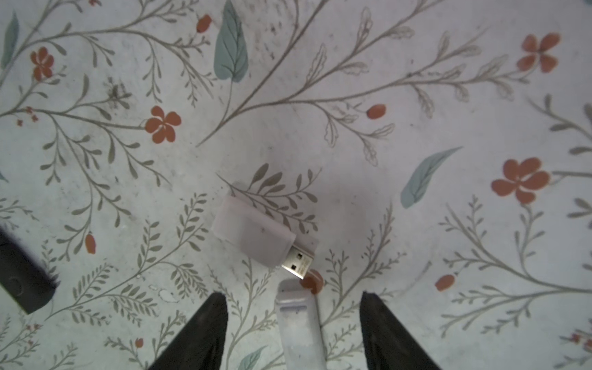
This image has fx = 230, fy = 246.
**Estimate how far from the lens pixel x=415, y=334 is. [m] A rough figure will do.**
0.11 meters

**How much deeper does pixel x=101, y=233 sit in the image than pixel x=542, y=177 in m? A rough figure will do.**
0.03 meters

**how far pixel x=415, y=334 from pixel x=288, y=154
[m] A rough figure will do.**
0.10 meters

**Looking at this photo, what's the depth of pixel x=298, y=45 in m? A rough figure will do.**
0.10 meters

